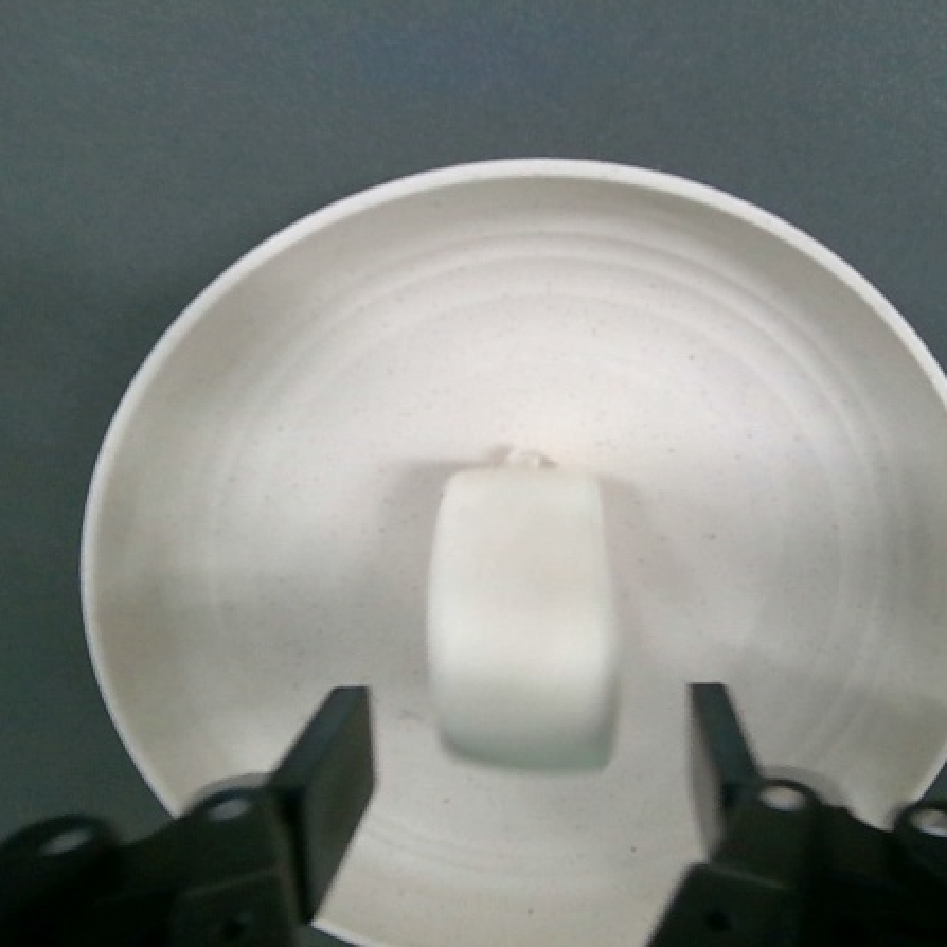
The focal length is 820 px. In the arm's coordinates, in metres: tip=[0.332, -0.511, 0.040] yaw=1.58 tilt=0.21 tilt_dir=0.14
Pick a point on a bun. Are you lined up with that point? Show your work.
Bun: at (517, 613)
Going straight down, the gripper lands at: (531, 754)
Gap right in the picture ≈ -0.002 m
Gap up in the picture ≈ 0.028 m
Picture right, in the arm's axes = (cos(yaw), sin(yaw)) = (cos(1.58), sin(1.58)) = (-0.009, 1.000)
Picture up, in the arm's axes = (-sin(yaw), cos(yaw)) = (-1.000, -0.009)
Move = gap right * picture right + gap up * picture up = -0.002 * (-0.009, 1.000) + 0.028 * (-1.000, -0.009) = (-0.028, -0.002) m
Target = tip + move = (0.332, -0.511) + (-0.028, -0.002) = (0.304, -0.513) m
Distance to move = sqrt((-0.028)^2 + (-0.002)^2) = 0.028 m
Lined up (within 0.02 m)? 0.028 >= 0.02, so no
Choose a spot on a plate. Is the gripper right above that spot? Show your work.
Plate: at (537, 312)
Going straight down, the gripper lands at: (531, 754)
Gap right in the picture ≈ 0.004 m
Gap up in the picture ≈ 0.084 m
Picture right, in the arm's axes = (cos(yaw), sin(yaw)) = (cos(1.58), sin(1.58)) = (-0.009, 1.000)
Picture up, in the arm's axes = (-sin(yaw), cos(yaw)) = (-1.000, -0.009)
Move = gap right * picture right + gap up * picture up = 0.004 * (-0.009, 1.000) + 0.084 * (-1.000, -0.009) = (-0.084, 0.003) m
Target = tip + move = (0.332, -0.511) + (-0.084, 0.003) = (0.248, -0.508) m
Distance to move = sqrt((-0.084)^2 + 0.003^2) = 0.084 m
Lined up (within 0.02 m)? 0.084 >= 0.02, so no
